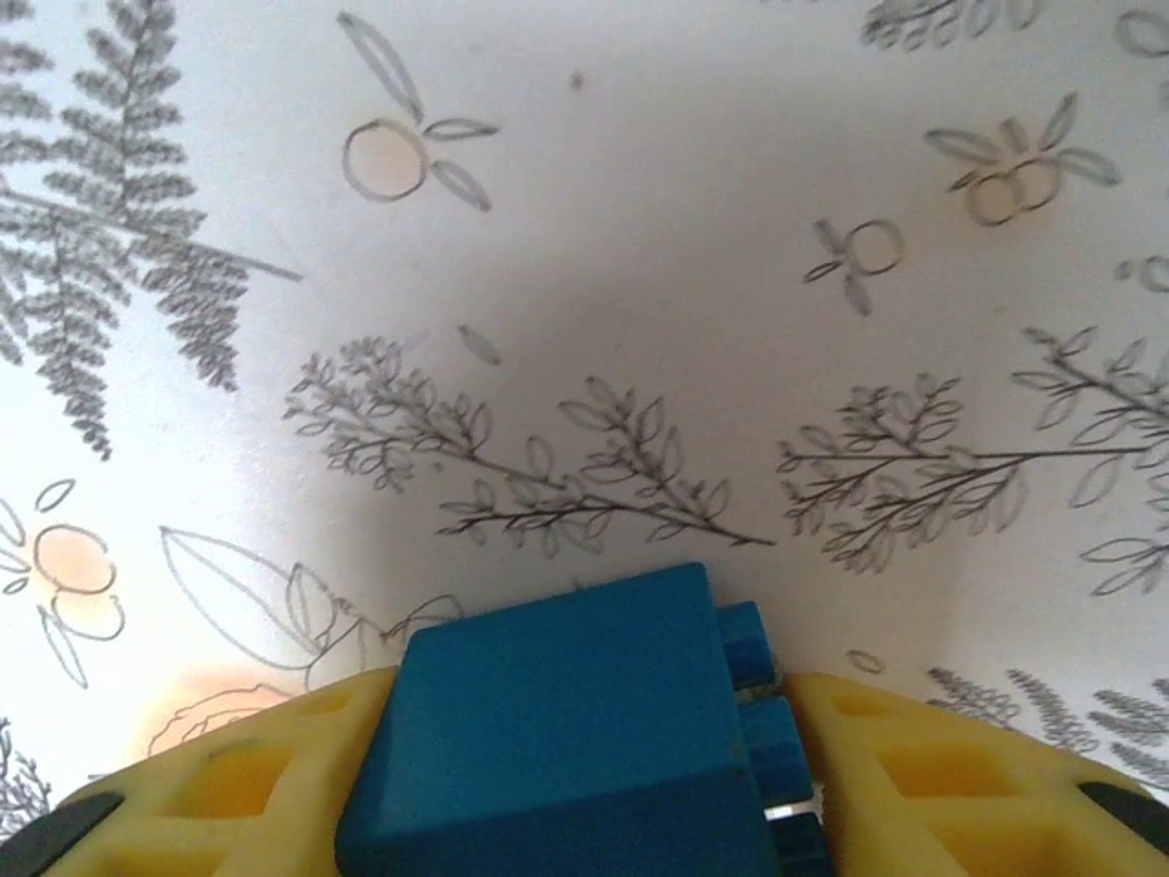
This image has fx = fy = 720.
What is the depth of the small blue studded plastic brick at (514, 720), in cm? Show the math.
True size ≈ 4.0 cm
Edges: (380, 720), (740, 720)
Size in the image = 740 - 380 = 360 px
Depth = focal length × true size / size in the image = 720 × 4.0 / 360 = 8.0 cm
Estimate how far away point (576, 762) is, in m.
0.070
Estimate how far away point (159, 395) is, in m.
0.084
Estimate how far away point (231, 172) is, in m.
0.075
